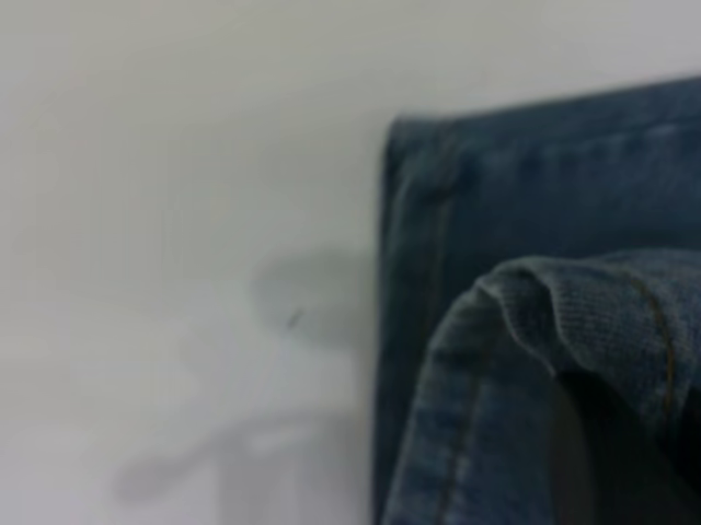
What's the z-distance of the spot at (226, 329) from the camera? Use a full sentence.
Looking through the camera, the spot at (226, 329) is about 8.3 in away.
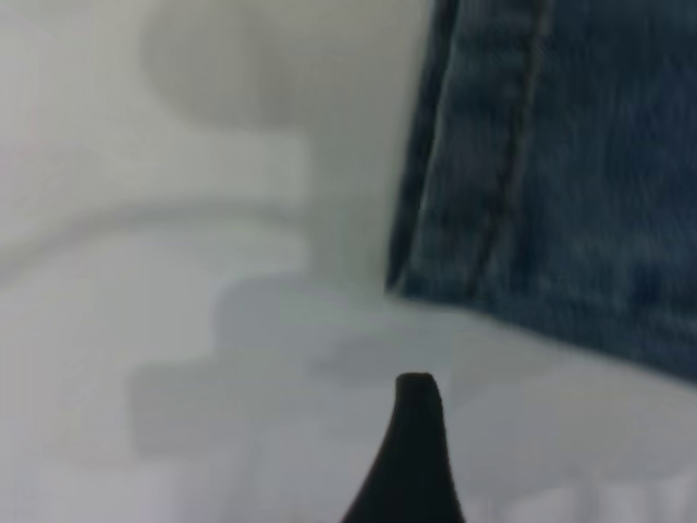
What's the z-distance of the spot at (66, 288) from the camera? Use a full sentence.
Looking through the camera, the spot at (66, 288) is about 5.3 in away.
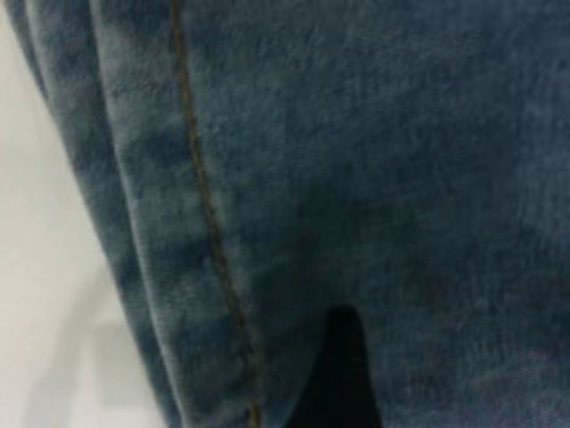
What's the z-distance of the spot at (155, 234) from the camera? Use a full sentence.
Looking through the camera, the spot at (155, 234) is about 4.8 in away.
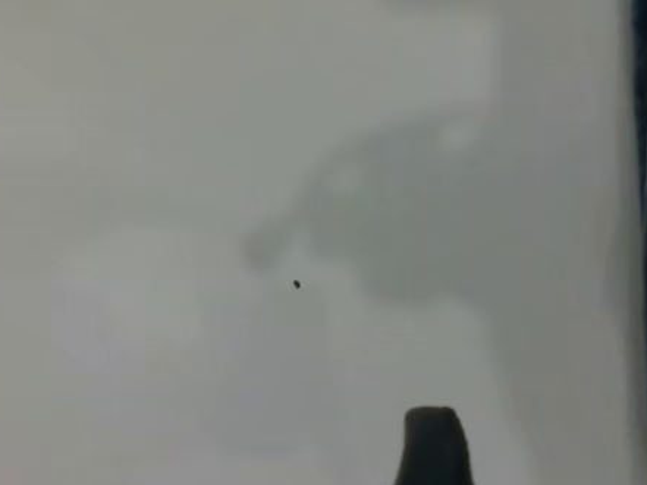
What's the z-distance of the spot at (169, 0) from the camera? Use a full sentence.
Looking through the camera, the spot at (169, 0) is about 11.2 in away.
